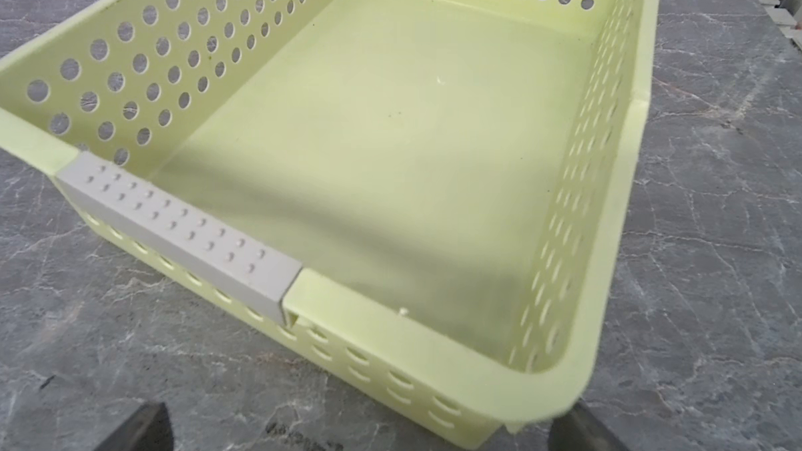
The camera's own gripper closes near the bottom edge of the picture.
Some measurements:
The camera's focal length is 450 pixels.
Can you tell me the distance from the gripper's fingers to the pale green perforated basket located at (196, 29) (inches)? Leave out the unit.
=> 8.0
